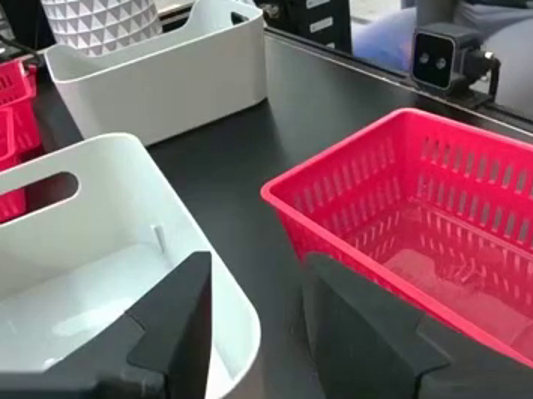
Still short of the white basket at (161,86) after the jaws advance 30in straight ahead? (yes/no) no
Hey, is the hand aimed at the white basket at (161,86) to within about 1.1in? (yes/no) no
